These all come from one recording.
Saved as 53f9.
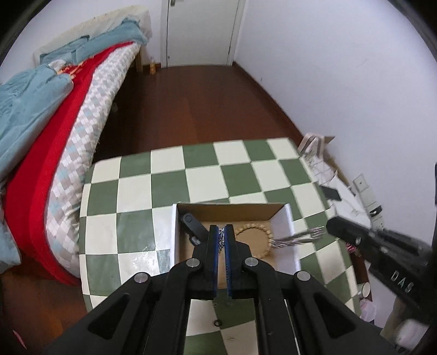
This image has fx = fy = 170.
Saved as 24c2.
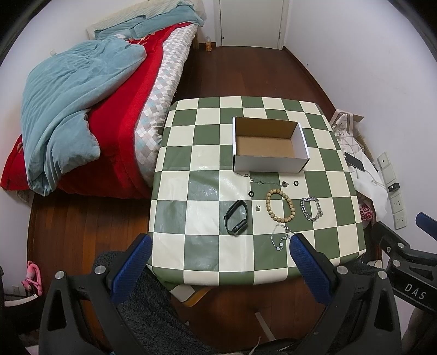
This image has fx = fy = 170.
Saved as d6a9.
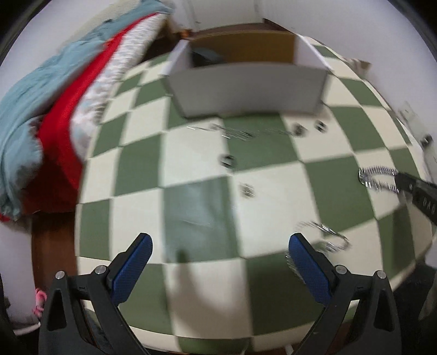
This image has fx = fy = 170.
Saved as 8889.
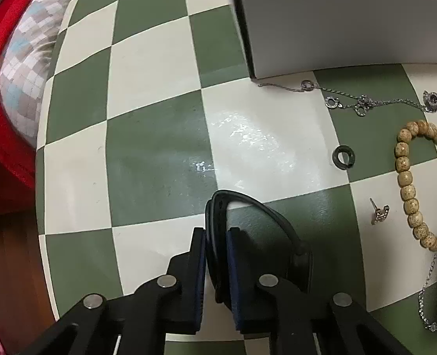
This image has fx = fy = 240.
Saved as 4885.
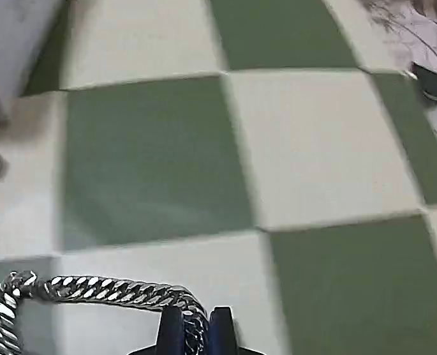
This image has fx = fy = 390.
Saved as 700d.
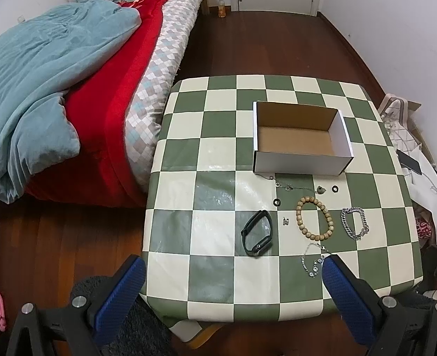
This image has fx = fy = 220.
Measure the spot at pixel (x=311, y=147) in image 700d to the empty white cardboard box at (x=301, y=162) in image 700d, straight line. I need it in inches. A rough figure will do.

3 in

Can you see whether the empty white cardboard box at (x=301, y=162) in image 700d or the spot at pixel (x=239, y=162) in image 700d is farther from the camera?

The spot at pixel (x=239, y=162) in image 700d

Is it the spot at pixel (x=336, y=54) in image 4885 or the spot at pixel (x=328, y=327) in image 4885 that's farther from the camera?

The spot at pixel (x=336, y=54) in image 4885

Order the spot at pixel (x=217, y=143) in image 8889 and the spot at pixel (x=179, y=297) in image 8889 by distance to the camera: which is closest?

The spot at pixel (x=179, y=297) in image 8889

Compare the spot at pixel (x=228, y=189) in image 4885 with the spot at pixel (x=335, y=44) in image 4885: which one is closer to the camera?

The spot at pixel (x=228, y=189) in image 4885

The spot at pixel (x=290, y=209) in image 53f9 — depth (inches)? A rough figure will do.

13 in

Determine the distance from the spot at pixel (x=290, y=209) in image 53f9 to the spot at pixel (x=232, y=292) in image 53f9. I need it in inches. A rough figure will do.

12 in

